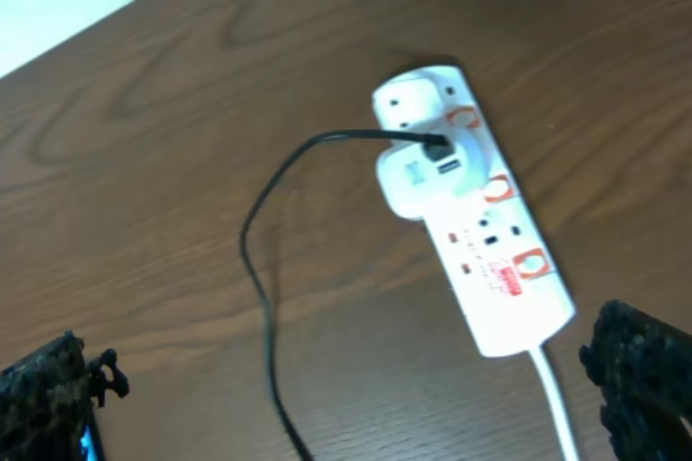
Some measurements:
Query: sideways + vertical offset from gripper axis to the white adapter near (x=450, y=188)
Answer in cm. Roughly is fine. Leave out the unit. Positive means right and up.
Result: +8, -7
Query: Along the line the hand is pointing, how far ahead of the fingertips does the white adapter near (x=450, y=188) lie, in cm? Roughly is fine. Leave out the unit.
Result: 22
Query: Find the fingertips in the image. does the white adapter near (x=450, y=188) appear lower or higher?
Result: higher
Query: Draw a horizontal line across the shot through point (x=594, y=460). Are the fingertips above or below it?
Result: above
